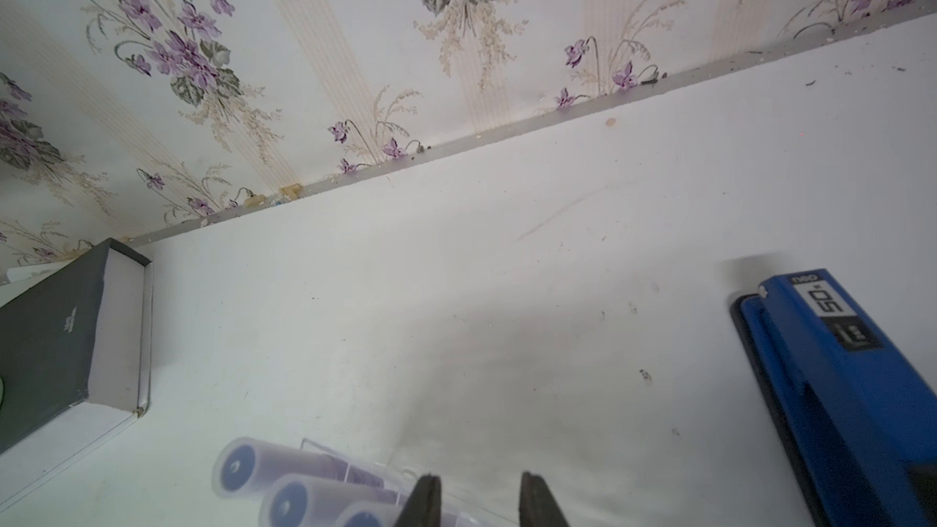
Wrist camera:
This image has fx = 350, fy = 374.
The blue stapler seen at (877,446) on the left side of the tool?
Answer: no
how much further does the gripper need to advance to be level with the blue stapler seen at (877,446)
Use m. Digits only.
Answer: 0.026
